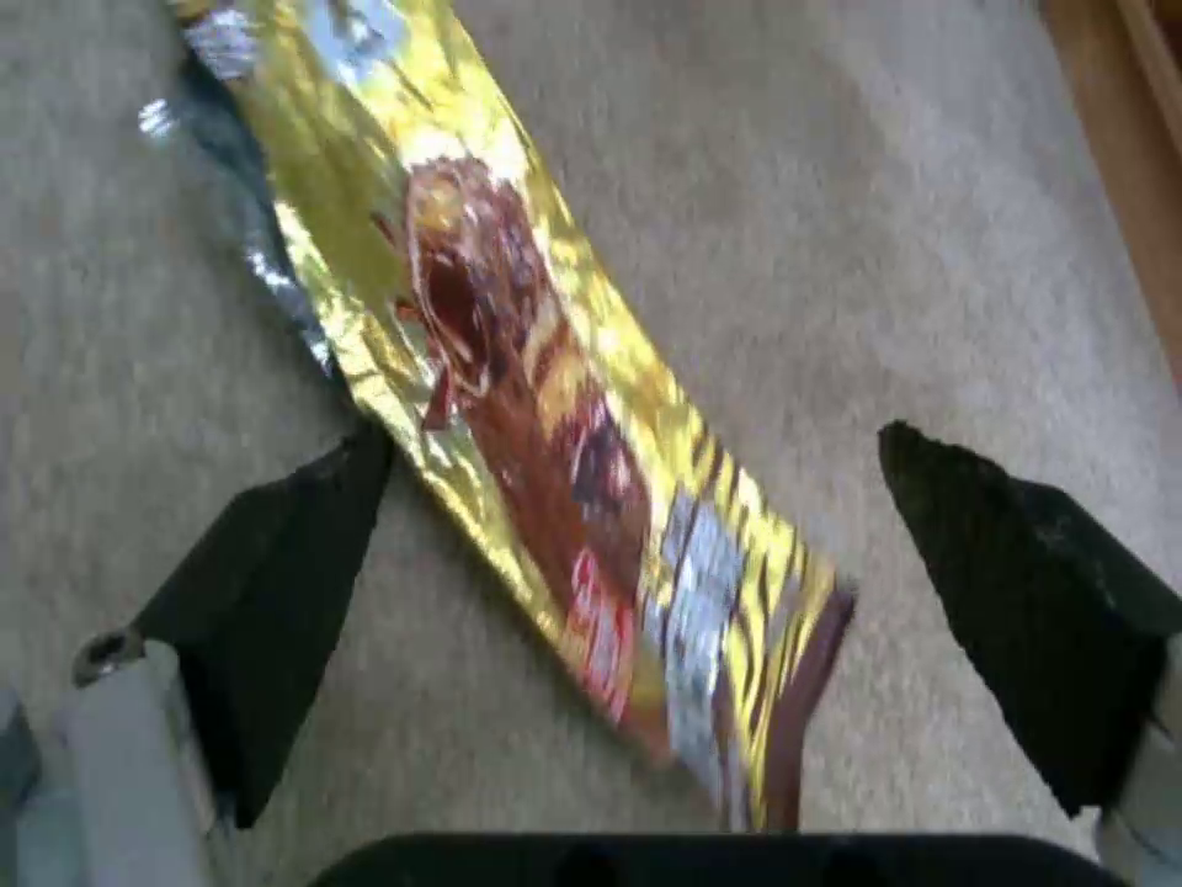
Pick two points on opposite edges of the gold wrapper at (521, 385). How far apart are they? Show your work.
Real span ≈ 7.1 cm
Edge pixels: (413, 461), (629, 311)
Span in pixels = √((629 − 413)² + (461 − 311)²) = 263 px
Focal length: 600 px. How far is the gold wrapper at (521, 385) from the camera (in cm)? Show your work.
Distance from the camera = focal length × real span ÷ span in pixels = 600 × 7.1 ÷ 263 = 16.2 cm
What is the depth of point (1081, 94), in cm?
63.5
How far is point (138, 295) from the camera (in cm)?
12.0
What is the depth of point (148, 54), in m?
0.133
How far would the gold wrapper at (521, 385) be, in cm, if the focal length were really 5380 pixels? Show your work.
Distance from the camera = focal length × real span ÷ span in pixels = 5380 × 7.1 ÷ 263 = 145.2 cm
